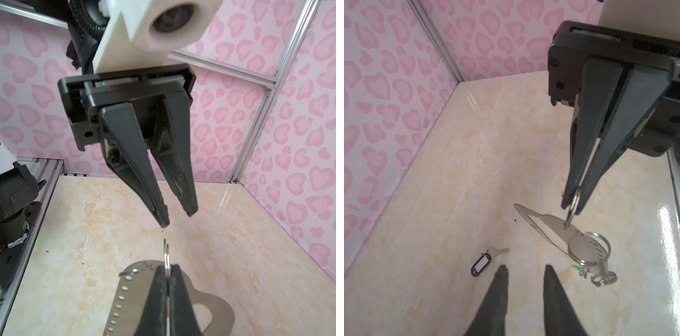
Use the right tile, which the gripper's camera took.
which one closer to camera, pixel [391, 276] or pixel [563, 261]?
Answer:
Pixel [563, 261]
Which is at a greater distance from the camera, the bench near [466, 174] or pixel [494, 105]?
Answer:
Pixel [494, 105]
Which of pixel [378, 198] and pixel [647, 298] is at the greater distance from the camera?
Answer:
Pixel [378, 198]
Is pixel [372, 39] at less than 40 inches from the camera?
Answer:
Yes
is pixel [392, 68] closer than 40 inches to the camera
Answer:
Yes
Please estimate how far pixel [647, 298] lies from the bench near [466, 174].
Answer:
~18.0 inches
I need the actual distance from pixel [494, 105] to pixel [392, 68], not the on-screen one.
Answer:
~12.9 inches
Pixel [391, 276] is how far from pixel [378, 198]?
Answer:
~9.3 inches
